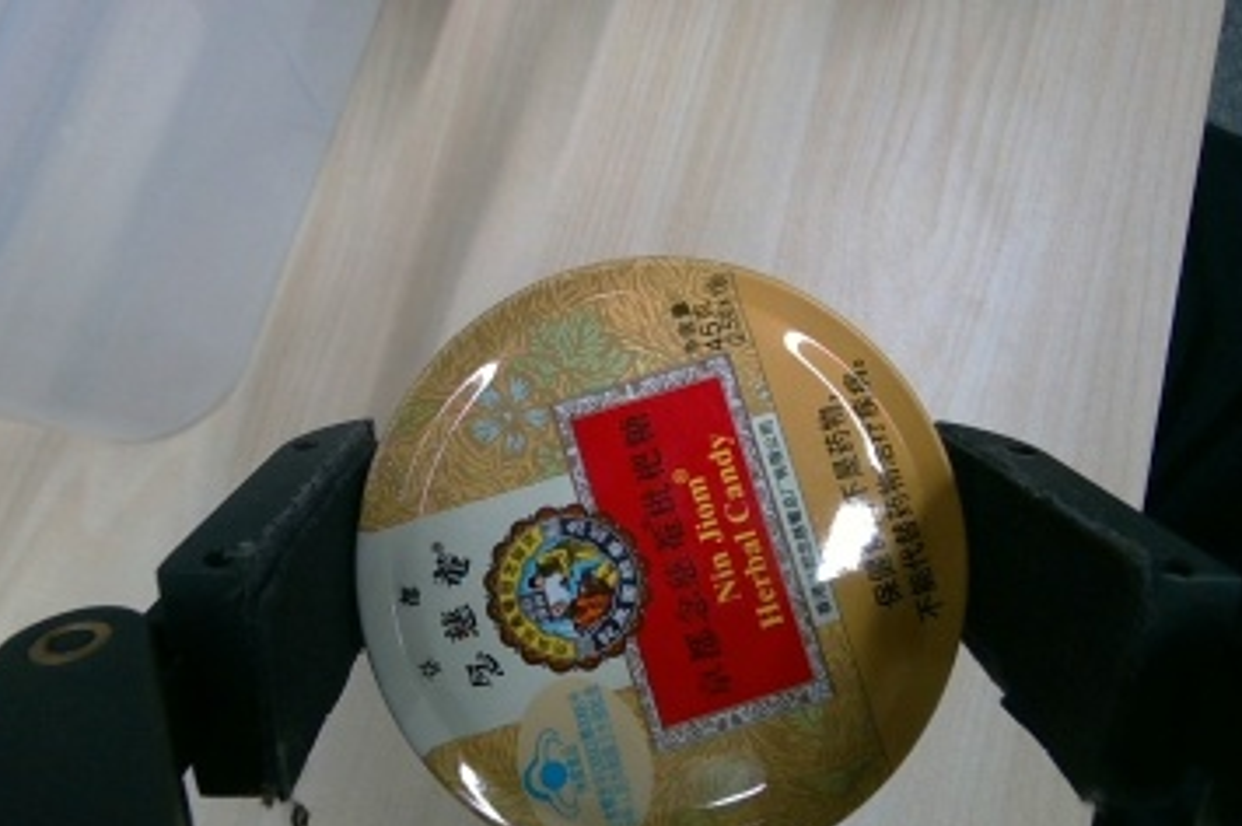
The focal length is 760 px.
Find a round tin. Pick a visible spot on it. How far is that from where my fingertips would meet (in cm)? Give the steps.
Where the fingertips would meet: at (649, 471), depth ≈ 11.4 cm
Round tin: at (662, 537), depth ≈ 7.9 cm
Forward = object depth - fingertip depth = 7.9 - 11.4 = -3.5 cm
Right of the fingertips ≈ -0.1 cm
Down from the fingertips ≈ 0.5 cm
Straight-line distance = √(forward² + right² + down²) = √((-3.5)² + (-0.1)² + 0.5²) = 3.5 cm
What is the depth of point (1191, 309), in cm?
26.9
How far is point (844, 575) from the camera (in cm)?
7.9
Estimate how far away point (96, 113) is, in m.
0.20
